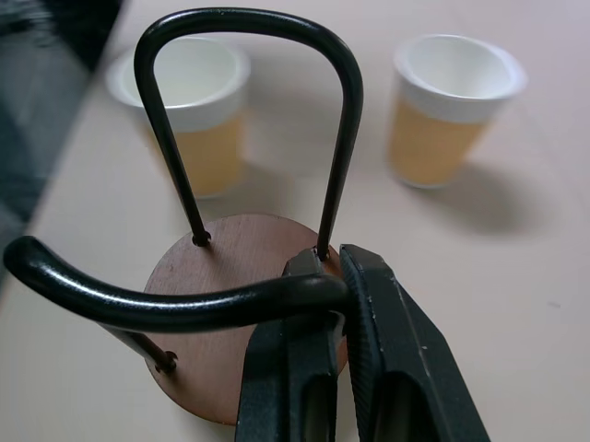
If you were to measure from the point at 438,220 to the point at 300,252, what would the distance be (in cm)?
19.0

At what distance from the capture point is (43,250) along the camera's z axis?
0.205 feet

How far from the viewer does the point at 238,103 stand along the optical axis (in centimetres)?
21.3

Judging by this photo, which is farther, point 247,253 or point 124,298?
point 247,253

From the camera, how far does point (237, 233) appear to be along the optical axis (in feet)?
0.519

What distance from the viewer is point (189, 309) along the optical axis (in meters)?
0.058

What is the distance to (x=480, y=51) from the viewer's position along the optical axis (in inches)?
9.59

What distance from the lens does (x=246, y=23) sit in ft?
0.249

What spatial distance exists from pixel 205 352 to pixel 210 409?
20mm

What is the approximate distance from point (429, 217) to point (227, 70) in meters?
0.170

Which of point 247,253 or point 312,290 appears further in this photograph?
point 247,253

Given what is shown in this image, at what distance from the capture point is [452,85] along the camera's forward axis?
0.819ft

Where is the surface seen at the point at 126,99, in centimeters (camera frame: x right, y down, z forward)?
(-8.8, -6.7, 19.5)

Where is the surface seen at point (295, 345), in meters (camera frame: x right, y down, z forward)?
(0.001, 0.022, 0.063)

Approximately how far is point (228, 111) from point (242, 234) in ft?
0.274

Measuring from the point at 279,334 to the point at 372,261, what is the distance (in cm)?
2.8

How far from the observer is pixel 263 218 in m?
0.161

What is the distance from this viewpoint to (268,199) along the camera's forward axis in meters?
0.261

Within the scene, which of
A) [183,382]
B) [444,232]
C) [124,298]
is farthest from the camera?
[444,232]

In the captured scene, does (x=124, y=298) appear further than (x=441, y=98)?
No

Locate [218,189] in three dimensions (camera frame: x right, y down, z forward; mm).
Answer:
(-50, -23, 256)

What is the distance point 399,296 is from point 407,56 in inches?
8.23

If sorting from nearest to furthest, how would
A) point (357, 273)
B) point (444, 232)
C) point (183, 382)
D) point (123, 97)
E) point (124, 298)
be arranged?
point (124, 298) → point (357, 273) → point (183, 382) → point (123, 97) → point (444, 232)
